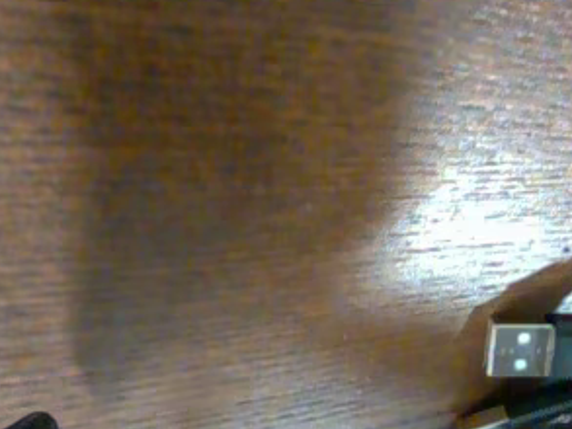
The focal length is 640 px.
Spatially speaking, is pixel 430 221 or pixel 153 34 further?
pixel 430 221

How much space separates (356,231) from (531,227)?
0.039 m

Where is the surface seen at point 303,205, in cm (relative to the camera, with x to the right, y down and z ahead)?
(0.3, -0.1, 10.2)

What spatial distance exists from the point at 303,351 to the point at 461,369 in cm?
4.1

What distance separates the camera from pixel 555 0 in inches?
3.88

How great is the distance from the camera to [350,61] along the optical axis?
9.2 cm

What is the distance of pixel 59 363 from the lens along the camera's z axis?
102 millimetres

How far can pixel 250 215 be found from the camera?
99 mm

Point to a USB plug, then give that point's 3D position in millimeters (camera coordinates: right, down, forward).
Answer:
[528,350], at (53, 30, 136)

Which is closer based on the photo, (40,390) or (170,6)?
(170,6)

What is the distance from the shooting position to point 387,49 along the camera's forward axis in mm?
93

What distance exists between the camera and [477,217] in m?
0.115

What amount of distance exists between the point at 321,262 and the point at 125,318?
3.3 cm

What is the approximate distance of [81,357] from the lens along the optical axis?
0.335 ft

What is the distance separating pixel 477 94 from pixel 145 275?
0.198 ft

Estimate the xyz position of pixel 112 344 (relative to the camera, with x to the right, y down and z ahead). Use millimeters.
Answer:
(-28, 21, 103)

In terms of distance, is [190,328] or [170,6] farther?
[190,328]

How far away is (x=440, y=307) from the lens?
12.4cm
